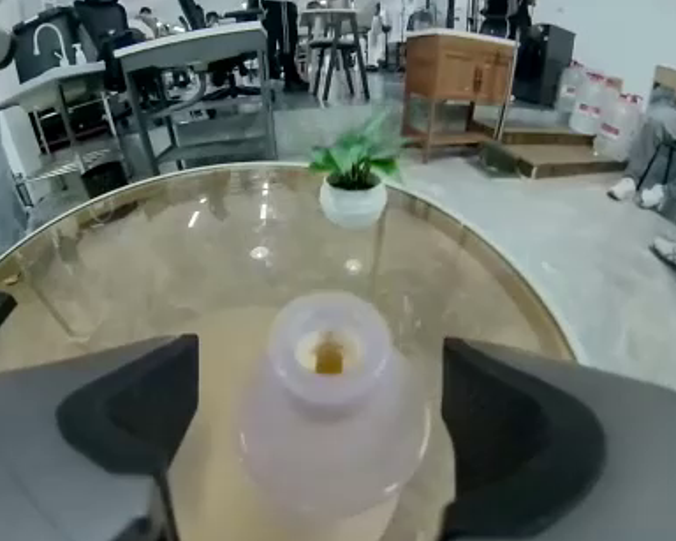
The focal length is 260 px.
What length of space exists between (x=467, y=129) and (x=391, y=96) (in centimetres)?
67.3

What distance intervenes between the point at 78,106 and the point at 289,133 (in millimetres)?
1480

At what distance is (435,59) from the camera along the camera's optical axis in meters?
1.063

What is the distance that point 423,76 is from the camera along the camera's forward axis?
3.989 feet

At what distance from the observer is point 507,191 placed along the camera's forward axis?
1.247 m

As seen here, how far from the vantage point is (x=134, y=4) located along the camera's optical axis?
124.28 inches

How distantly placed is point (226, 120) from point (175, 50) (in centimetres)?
62.2

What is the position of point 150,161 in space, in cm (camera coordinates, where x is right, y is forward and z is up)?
(-97.2, 109.2, 53.0)

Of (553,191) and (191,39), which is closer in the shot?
(191,39)

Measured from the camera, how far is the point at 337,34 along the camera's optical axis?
4.331ft

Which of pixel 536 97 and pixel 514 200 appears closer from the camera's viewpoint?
pixel 514 200

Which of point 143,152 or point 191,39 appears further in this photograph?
point 143,152

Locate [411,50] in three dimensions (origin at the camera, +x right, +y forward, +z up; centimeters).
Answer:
(47.6, 123.0, 129.4)

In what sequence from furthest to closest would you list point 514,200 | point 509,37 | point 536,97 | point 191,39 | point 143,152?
point 536,97, point 509,37, point 143,152, point 514,200, point 191,39

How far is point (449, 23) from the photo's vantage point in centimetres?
369.3

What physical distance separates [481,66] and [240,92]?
1540 mm

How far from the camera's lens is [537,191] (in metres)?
1.252

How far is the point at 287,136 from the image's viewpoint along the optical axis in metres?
1.528

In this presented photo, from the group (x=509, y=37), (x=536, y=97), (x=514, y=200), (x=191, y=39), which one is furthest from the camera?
(x=536, y=97)

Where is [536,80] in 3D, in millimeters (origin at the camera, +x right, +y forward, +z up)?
(2109, 1940, 1815)

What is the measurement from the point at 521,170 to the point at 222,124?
1.890 metres

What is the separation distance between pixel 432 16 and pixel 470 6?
1063 mm

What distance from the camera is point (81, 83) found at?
0.846 m
